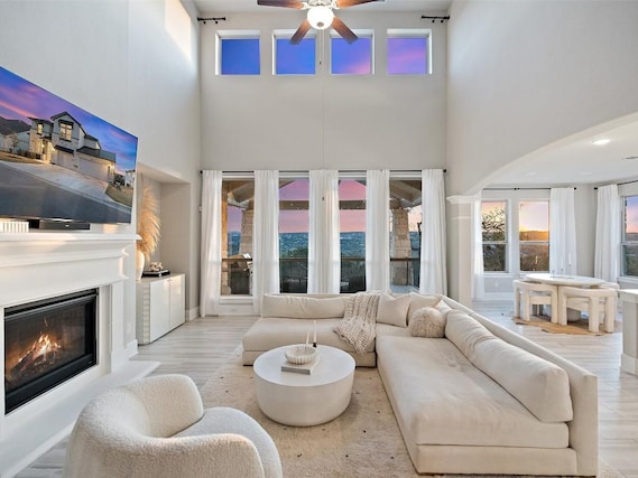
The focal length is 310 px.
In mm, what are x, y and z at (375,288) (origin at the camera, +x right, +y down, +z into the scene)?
(1026, 900, 5717)

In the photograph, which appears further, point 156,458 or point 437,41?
point 437,41

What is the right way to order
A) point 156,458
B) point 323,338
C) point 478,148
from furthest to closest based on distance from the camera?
point 478,148
point 323,338
point 156,458

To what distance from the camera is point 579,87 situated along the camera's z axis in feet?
8.08

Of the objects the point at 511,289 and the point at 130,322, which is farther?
the point at 511,289

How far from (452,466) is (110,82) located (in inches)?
176

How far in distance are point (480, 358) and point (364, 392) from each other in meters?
1.01

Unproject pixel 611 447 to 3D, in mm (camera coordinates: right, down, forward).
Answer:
(1981, 1411, 2102)

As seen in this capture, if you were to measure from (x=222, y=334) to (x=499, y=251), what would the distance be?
20.4 feet

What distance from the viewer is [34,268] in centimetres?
243

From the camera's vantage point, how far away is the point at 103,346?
10.7 feet

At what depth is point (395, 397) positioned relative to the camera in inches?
89.7

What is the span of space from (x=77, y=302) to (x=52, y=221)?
885 mm

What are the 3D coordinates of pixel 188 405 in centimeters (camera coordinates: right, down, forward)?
(-70, 90, 171)

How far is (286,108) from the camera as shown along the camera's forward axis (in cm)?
585

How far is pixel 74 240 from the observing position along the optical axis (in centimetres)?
266

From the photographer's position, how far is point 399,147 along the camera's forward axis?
229 inches

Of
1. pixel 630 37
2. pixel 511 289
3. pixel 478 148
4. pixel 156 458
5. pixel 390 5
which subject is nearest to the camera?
pixel 156 458

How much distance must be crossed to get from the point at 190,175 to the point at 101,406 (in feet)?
15.5

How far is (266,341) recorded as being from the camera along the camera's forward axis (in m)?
3.33

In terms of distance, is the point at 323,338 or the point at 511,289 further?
the point at 511,289

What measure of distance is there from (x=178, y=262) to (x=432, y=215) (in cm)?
458

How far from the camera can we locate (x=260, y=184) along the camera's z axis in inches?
228
